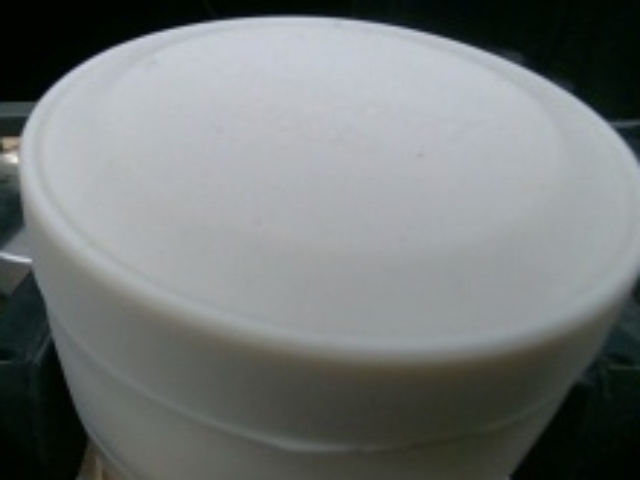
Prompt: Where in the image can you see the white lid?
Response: (338, 263)

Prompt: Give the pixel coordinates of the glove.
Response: Can't see any glove.

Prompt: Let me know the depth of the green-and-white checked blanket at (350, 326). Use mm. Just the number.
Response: Not in this picture.

